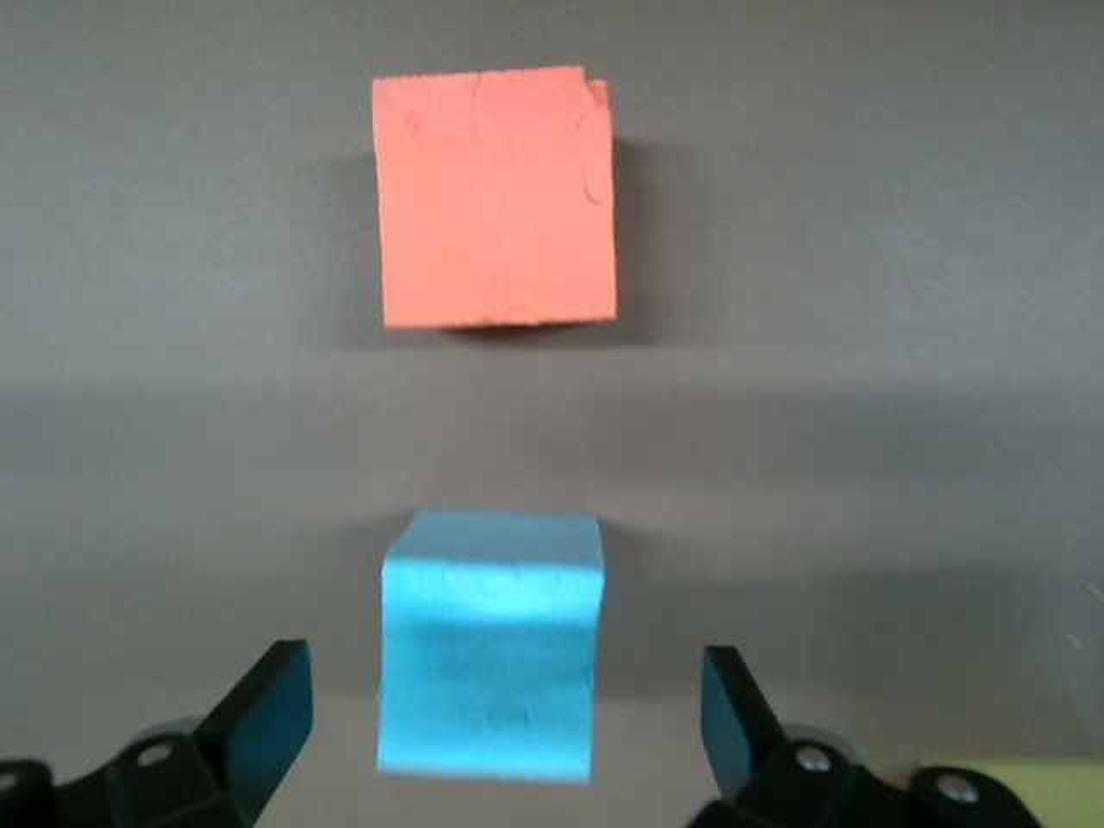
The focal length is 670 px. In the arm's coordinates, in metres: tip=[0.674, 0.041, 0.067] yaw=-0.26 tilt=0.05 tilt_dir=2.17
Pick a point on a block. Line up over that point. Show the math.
Block: at (492, 594)
Going straight down, the gripper lands at: (517, 634)
Gap right in the image ~ -0.006 m
Gap up in the image ~ 0.012 m
Image right, in the arm's axes = (cos(yaw), sin(yaw)) = (cos(-0.26), sin(-0.26)) = (0.966, -0.257)
Image up, in the arm's axes = (-sin(yaw), cos(yaw)) = (0.257, 0.966)
Move = gap right * image right + gap up * image up = -0.006 * (0.966, -0.257) + 0.012 * (0.257, 0.966) = (-0.003, 0.013) m
Goal = tip + move = (0.674, 0.041) + (-0.003, 0.013) = (0.671, 0.054) m
Distance to move = sqrt((-0.003)**2 + 0.013**2) = 0.013 m
Lined up before the move (within 0.02 m)? 0.013 < 0.02, so yes
